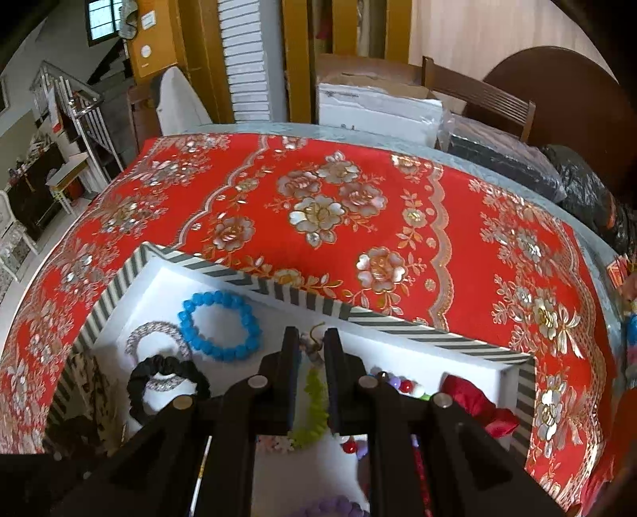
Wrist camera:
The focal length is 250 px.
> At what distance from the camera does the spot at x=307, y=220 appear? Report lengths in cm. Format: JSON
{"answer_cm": 24.2}
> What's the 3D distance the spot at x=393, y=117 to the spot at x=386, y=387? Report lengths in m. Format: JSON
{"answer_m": 0.489}
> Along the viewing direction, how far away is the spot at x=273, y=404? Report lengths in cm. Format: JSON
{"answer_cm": 7.3}
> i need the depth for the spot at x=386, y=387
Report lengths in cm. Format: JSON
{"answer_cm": 7.5}
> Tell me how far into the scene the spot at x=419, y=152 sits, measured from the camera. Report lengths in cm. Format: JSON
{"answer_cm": 34.0}
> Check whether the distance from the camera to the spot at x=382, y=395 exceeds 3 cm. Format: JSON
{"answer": true}
